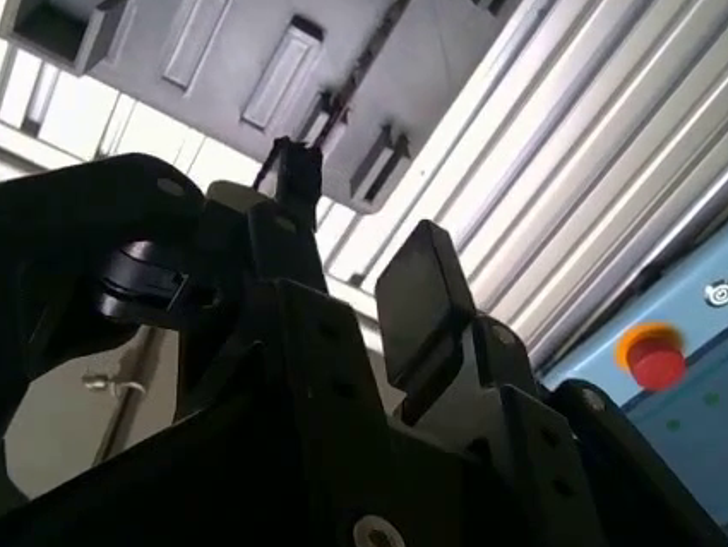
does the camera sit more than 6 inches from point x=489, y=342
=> no
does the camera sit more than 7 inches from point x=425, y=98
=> yes
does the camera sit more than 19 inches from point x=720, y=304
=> no
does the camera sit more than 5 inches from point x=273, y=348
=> no
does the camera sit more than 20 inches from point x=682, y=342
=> no
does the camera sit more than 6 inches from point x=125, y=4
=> yes
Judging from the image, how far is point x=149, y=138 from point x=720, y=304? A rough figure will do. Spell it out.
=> thirteen inches
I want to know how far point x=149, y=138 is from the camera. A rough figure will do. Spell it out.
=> fourteen inches
